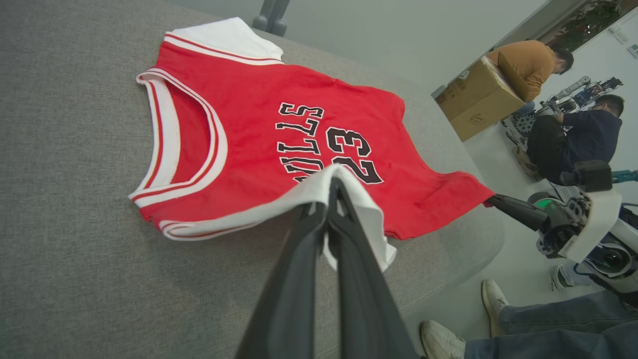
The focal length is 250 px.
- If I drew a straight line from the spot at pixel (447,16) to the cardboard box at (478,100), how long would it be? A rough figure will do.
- around 44 cm
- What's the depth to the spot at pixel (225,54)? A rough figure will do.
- around 29 cm
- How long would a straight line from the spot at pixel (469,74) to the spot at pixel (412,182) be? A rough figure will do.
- around 98 cm
